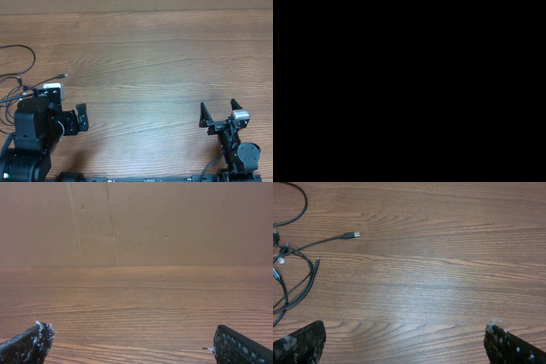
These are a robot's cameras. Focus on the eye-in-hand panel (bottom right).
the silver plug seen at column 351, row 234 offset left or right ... Left by 6 inches.
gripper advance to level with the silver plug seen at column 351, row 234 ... 14 inches.
